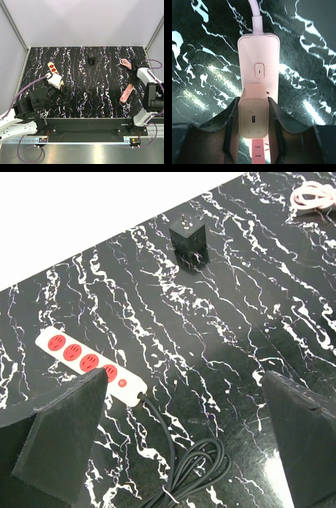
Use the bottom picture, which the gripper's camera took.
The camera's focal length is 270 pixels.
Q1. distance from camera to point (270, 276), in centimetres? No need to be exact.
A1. 54 centimetres

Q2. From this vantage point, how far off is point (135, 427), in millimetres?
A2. 448 millimetres

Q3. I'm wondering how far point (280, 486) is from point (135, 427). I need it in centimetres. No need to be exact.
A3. 23 centimetres

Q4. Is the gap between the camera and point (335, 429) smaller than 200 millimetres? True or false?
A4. true

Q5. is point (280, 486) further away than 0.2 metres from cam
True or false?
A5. true

